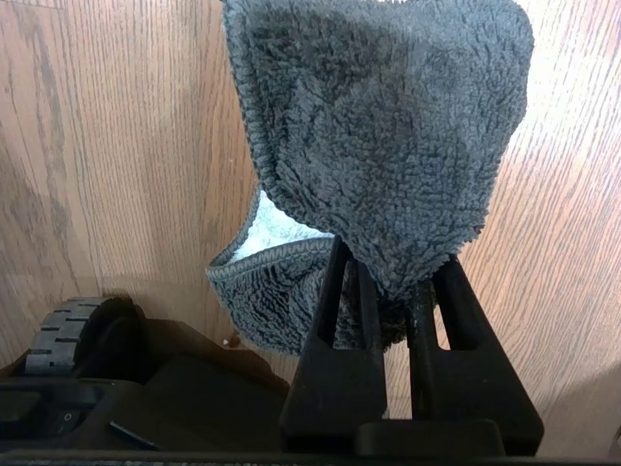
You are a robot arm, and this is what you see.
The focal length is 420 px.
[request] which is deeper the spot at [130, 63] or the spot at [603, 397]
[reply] the spot at [603, 397]
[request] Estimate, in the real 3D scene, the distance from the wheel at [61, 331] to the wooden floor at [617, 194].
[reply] 22.9 inches
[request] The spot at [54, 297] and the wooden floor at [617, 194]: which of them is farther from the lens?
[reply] the spot at [54, 297]
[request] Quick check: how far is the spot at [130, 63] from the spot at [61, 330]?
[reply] 10.6 inches
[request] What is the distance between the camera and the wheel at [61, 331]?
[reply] 17.2 inches
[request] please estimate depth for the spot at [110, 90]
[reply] 16.9 inches
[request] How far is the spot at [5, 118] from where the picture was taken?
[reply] 18.0 inches
